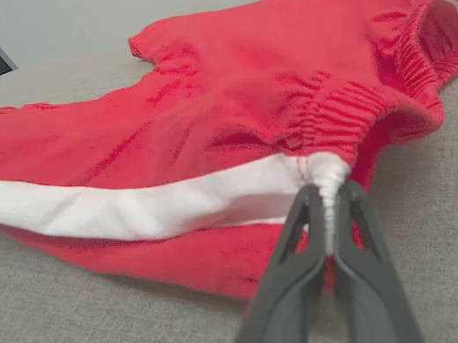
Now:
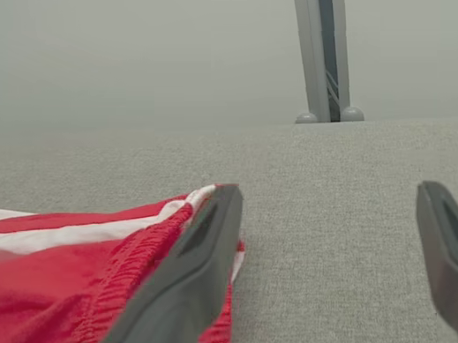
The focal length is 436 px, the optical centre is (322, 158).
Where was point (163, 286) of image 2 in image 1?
on the gripper
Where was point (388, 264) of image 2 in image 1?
out of view
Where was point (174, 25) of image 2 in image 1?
out of view
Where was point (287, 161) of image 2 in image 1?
out of view
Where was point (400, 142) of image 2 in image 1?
out of view
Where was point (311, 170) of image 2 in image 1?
out of view
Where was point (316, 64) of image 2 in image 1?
out of view
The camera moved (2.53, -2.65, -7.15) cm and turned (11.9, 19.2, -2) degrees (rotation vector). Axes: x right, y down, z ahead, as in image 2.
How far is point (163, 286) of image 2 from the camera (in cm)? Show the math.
Same point in image 1: it moves with the camera, so can't triangulate
Estimated depth ~ 7.7 cm
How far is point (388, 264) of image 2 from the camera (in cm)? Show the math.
Same point in image 1: out of view, so can't triangulate
Estimated depth ~ 24.7 cm
